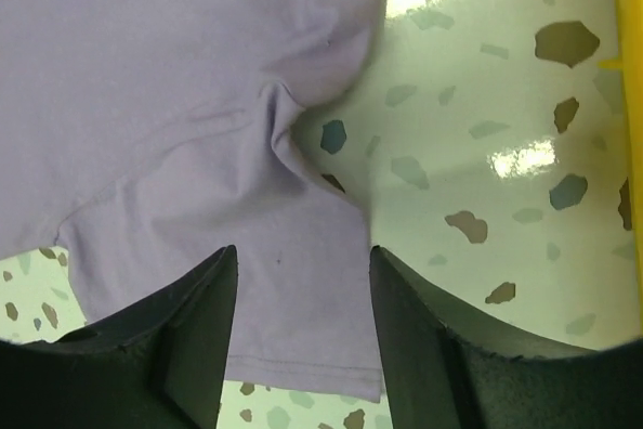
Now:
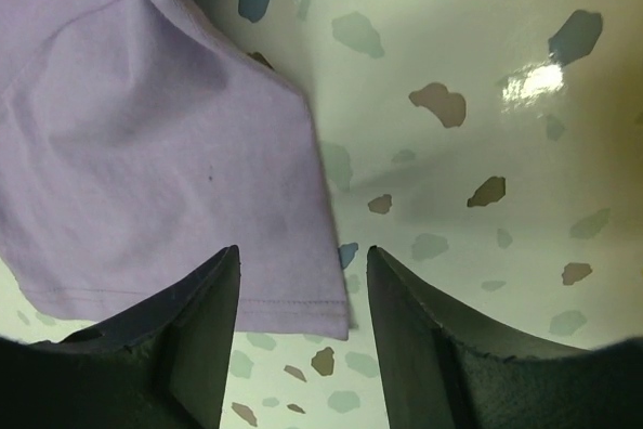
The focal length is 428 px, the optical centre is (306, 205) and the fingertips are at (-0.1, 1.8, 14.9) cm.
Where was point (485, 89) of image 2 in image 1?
[502, 219]
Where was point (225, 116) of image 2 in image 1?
[298, 216]
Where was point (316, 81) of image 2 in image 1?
[374, 200]
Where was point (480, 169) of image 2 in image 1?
[496, 276]
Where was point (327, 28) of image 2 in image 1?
[387, 164]
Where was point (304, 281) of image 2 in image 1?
[347, 350]
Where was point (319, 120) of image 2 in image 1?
[373, 228]
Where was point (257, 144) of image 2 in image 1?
[321, 239]
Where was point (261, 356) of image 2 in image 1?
[299, 413]
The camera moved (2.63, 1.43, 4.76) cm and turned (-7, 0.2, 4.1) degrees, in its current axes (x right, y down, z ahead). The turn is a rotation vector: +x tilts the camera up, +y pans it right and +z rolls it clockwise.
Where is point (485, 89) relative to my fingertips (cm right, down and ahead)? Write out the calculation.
In image 1: (502, 219)
Lens distortion: small
Corrected for the turn = (502, 219) rotated by (7, -0.2, -4.1) degrees = (500, 153)
Disparity in y = 153 - 89 = 64 px
Pixels from centre = 153 - 205 = -52 px
Depth = (focal length · move down - pixels from centre · move ahead) / disparity = (428 · 1.43 - (-52) · 4.76) / 64 = (612.04 - (-247.52)) / 64 = 859.56 / 64 = 13.4 cm
Right of the camera = (x - centre x) · depth / focal length = (485 - 306) · 13.4 / 428 = 5.6 cm
Down from the camera = (y - centre y) · depth / focal length = (89 - 205) · 13.4 / 428 = -3.6 cm
From the fingertips = (right, down, depth) - fingertips = (5.6, -3.6, 13.4) - (-0.1, 1.8, 14.9) = (5.7, -5.4, -1.5) cm
Between the fingers? no
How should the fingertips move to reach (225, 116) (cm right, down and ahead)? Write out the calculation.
In image 1: (298, 216)
Lens distortion: small
Corrected for the turn = (298, 216) rotated by (7, -0.2, -4.1) degrees = (295, 164)
Disparity in x = 295 - 225 = 70 px
Pixels from centre = 295 - 306 = -11 px
Depth = (focal length · move right - pixels from centre · move ahead) / disparity = (428 · 2.63 - (-11) · 4.76) / 70 = (1125.64 - (-52.36)) / 70 = 1178 / 70 = 16.8 cm
Right of the camera = (x - centre x) · depth / focal length = (225 - 306) · 16.8 / 428 = -3.2 cm
Down from the camera = (y - centre y) · depth / focal length = (116 - 205) · 16.8 / 428 = -3.5 cm
From the fingertips = (right, down, depth) - fingertips = (-3.2, -3.5, 16.8) - (-0.1, 1.8, 14.9) = (-3.1, -5.3, 1.9) cm
Between the fingers? no
